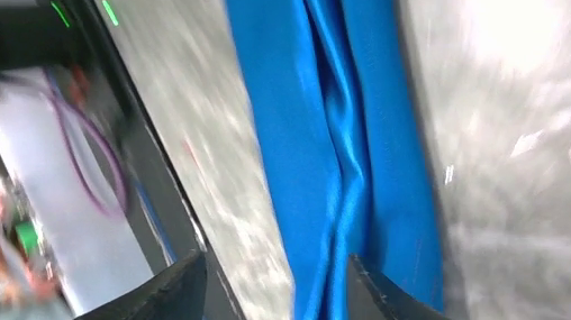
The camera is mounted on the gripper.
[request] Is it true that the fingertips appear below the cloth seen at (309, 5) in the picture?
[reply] yes
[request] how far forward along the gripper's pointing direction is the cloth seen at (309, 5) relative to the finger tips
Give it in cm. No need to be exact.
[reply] around 10 cm
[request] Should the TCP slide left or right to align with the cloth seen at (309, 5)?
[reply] right
